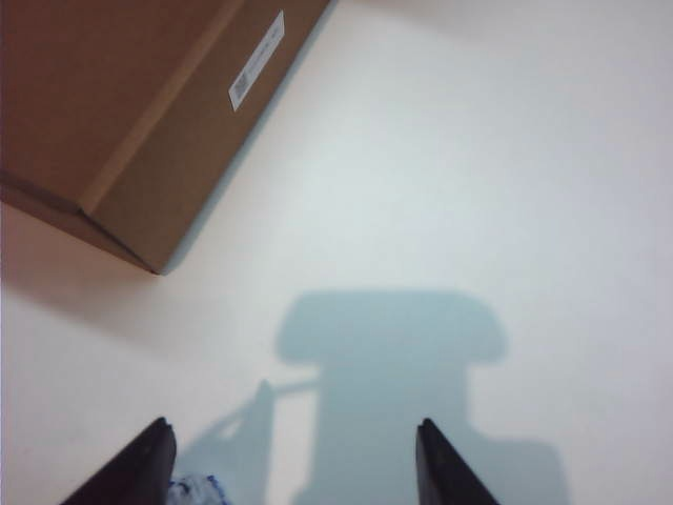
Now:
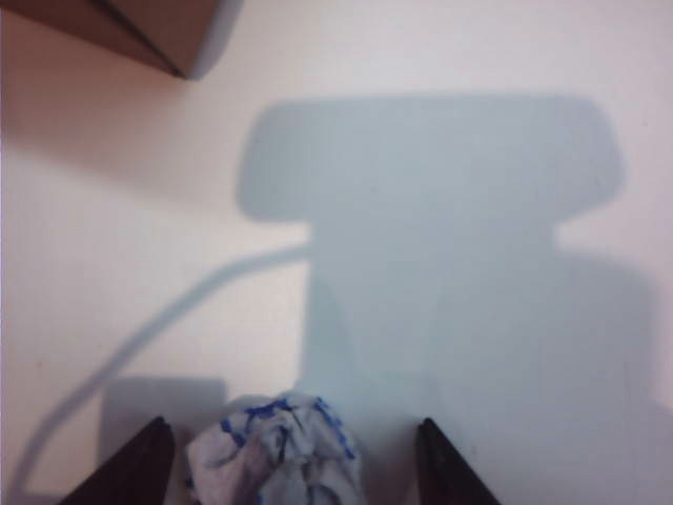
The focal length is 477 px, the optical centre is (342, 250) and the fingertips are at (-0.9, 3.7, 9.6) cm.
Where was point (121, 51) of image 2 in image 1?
[106, 249]
